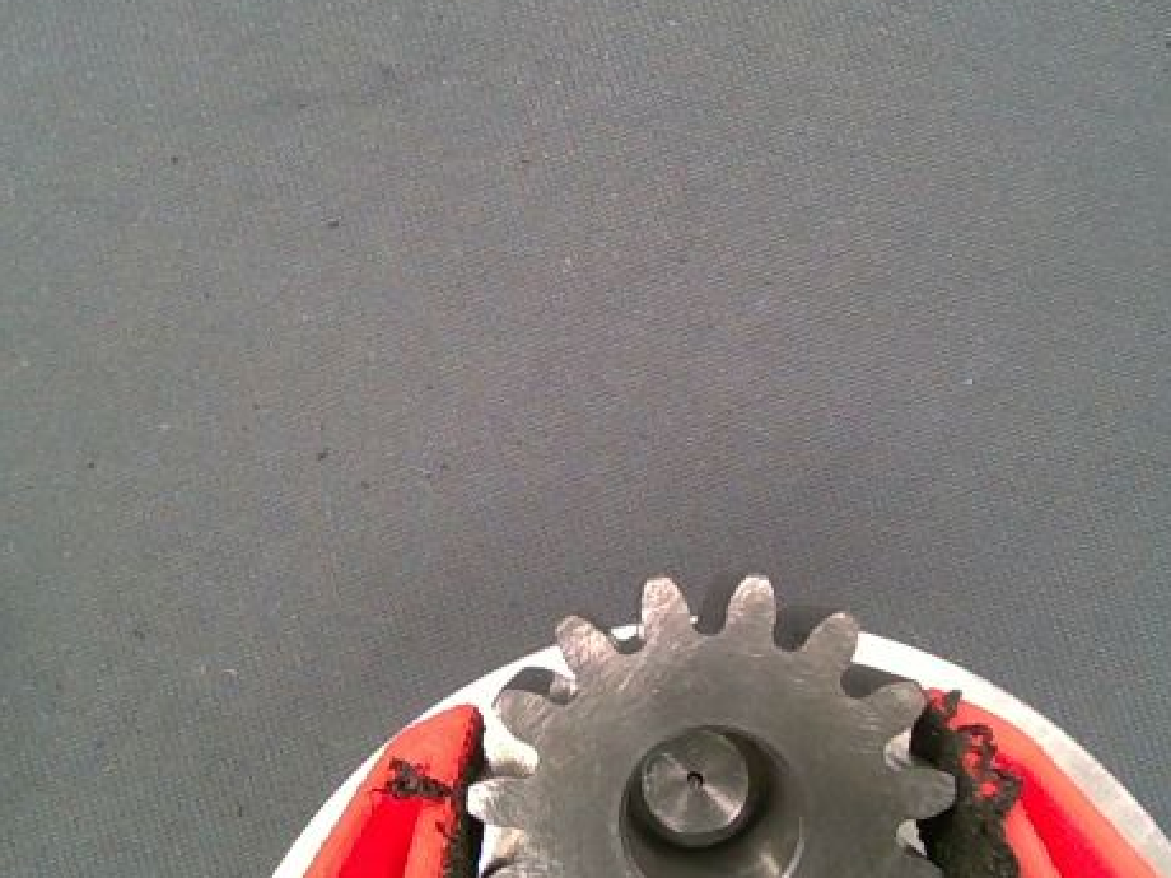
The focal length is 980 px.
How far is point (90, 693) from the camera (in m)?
0.13
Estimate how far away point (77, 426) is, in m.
0.13
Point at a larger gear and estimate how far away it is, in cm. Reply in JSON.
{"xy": [703, 853], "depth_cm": 8.4}
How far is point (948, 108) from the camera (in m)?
0.14
